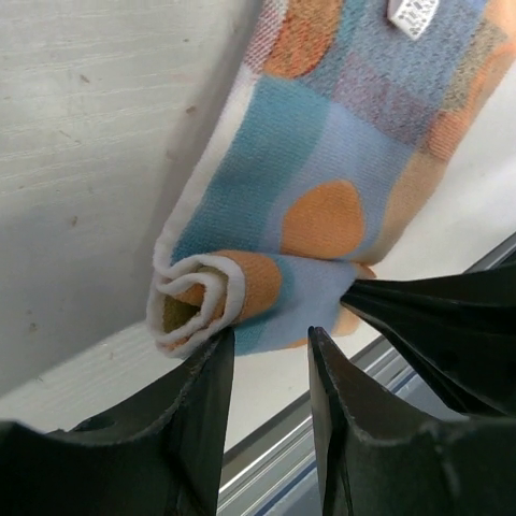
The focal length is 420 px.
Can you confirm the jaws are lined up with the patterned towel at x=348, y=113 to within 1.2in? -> no
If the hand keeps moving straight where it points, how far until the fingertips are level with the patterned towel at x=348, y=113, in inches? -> 2.4in
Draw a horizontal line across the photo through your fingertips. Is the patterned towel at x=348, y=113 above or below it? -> above
